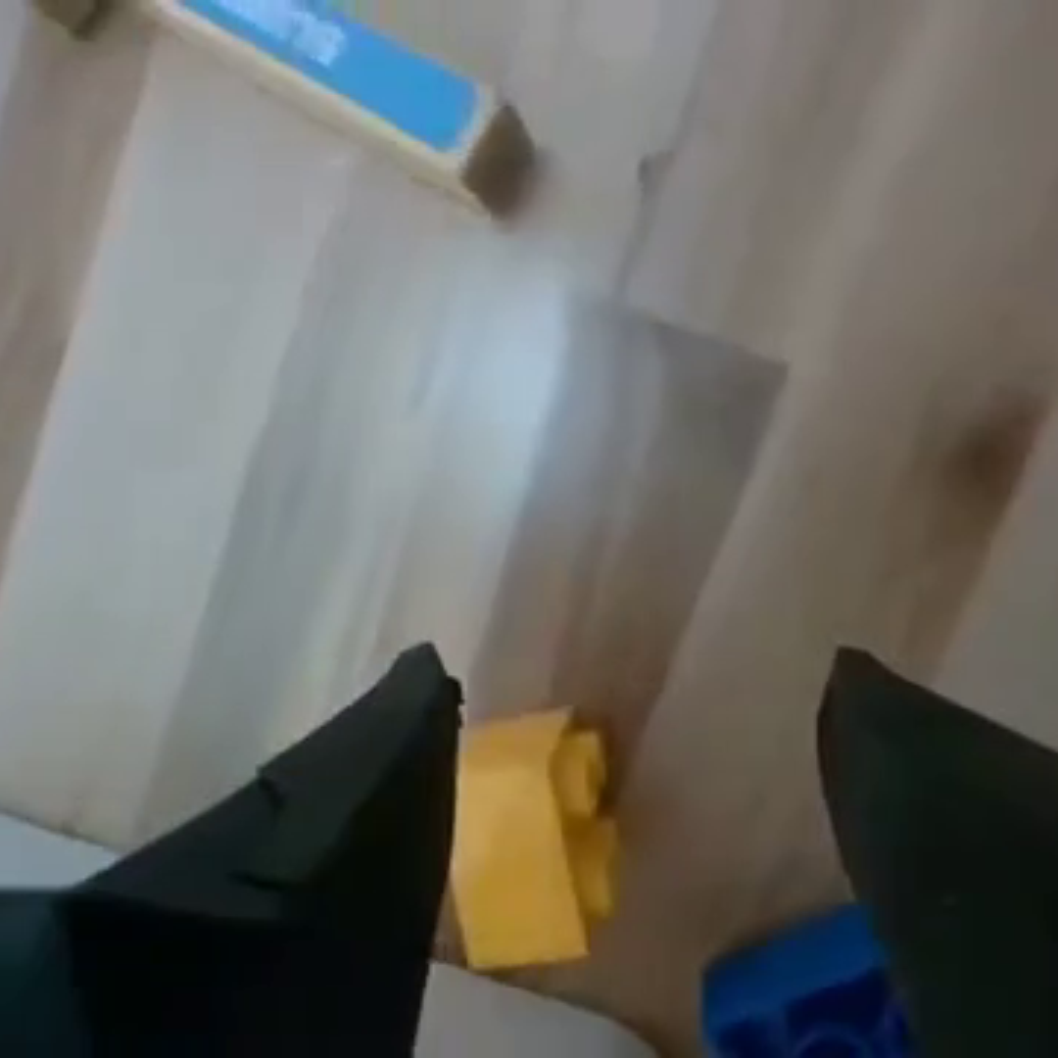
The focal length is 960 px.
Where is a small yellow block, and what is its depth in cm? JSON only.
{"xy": [533, 833], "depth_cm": 14.7}
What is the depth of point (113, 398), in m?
0.183
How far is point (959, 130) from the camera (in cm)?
15.8
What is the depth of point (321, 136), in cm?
17.4
